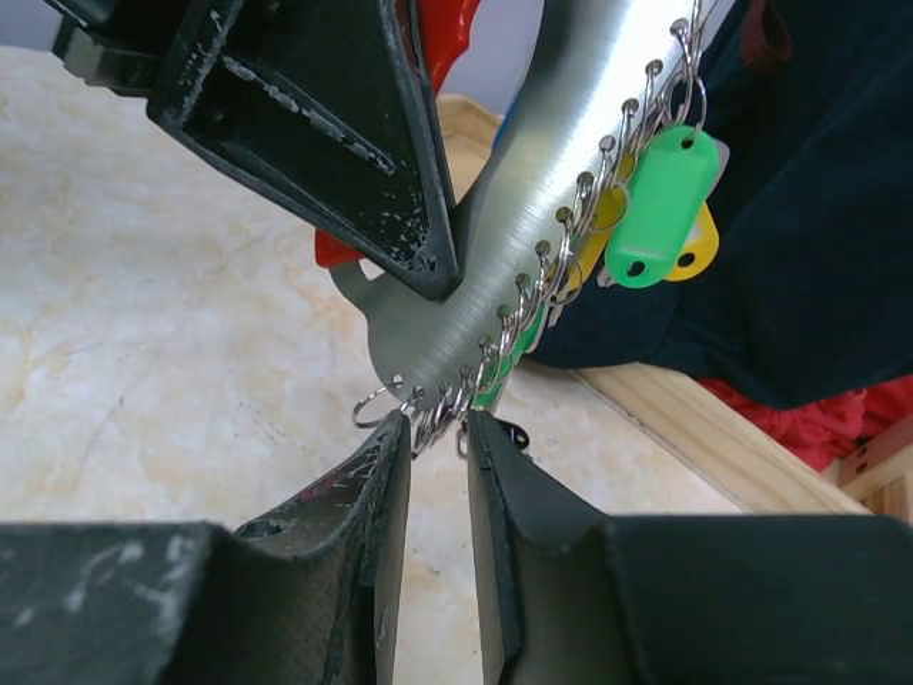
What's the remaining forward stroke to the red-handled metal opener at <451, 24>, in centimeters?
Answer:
9.0 centimeters
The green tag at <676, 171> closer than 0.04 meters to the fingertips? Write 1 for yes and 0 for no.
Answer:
0
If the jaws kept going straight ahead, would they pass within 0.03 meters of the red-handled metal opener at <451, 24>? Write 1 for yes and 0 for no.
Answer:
0
